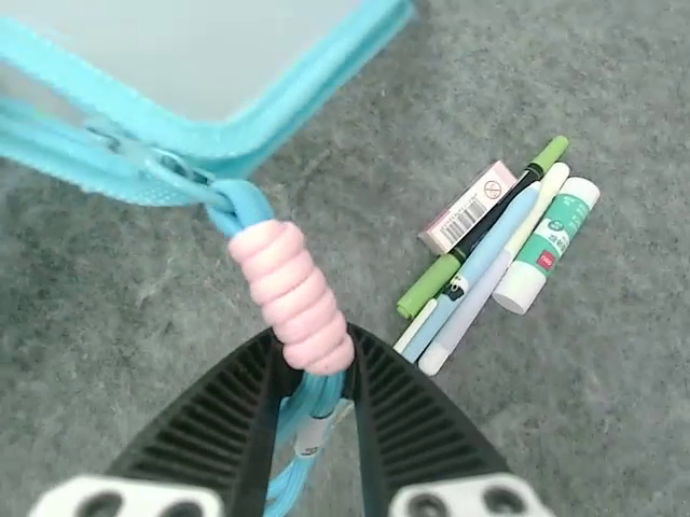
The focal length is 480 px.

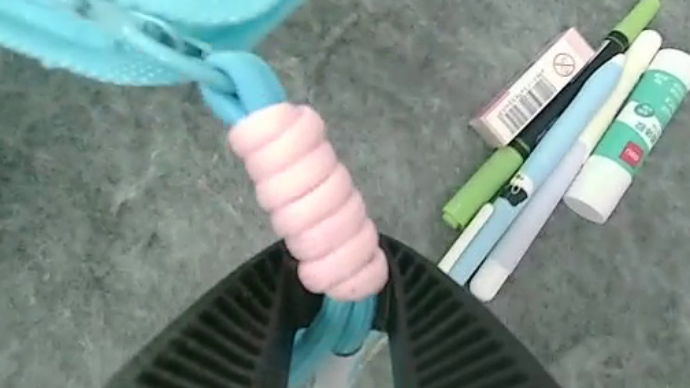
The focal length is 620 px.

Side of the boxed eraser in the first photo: right.
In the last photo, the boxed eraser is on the right.
